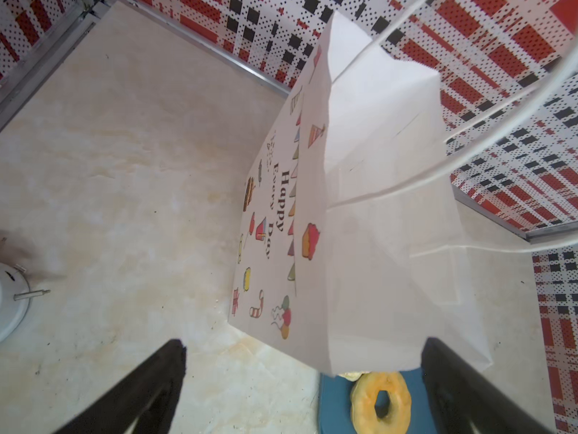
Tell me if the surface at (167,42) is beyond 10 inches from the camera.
yep
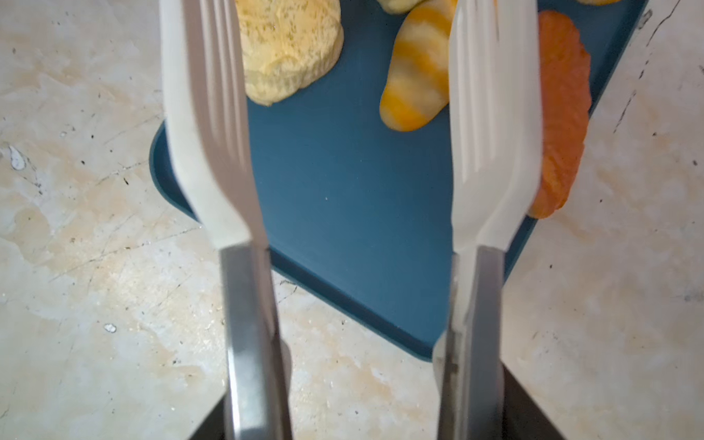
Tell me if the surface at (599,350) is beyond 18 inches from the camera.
nope
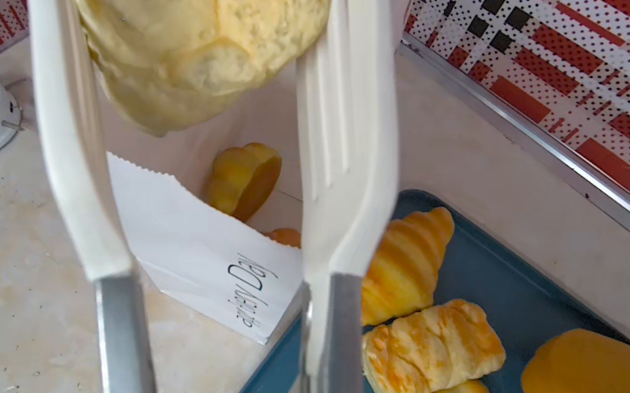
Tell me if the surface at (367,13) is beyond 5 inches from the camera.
nope
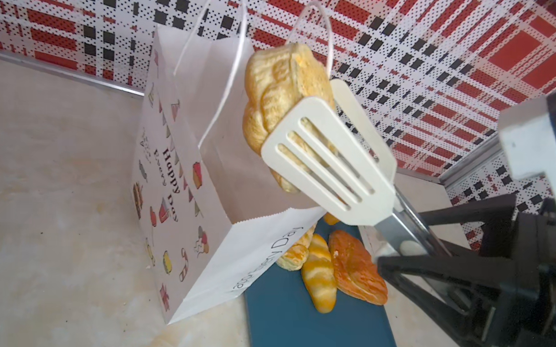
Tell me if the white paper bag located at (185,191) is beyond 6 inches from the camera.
yep
